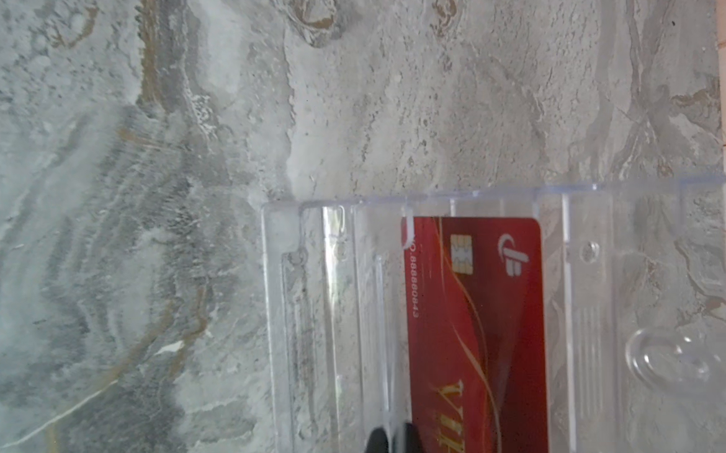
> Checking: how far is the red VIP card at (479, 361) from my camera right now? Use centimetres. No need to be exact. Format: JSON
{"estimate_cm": 12}
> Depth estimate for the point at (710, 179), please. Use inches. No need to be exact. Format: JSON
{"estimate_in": 11}
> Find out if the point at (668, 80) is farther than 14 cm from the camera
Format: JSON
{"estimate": true}
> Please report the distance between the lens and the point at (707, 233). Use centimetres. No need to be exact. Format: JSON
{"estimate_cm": 27}
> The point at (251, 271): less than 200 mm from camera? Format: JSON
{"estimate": true}
